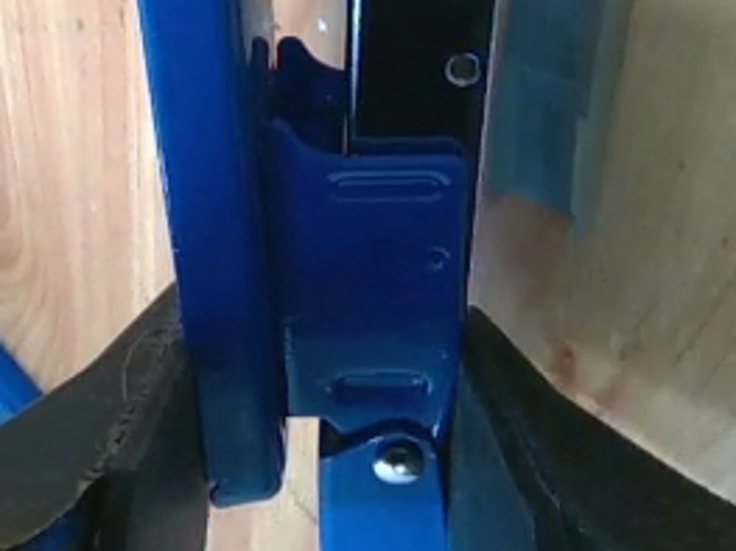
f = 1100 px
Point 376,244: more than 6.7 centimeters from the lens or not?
Yes.
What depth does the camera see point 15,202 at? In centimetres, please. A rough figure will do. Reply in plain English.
The camera is 25 centimeters from point 15,202.
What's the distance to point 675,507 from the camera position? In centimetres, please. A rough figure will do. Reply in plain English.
About 8 centimeters from the camera.
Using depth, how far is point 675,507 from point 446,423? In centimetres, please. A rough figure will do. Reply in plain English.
The distance is about 5 centimeters.
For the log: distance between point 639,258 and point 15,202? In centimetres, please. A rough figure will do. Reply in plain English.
Approximately 17 centimeters.
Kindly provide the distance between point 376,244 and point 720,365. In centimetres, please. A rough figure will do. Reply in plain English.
Just about 5 centimeters.
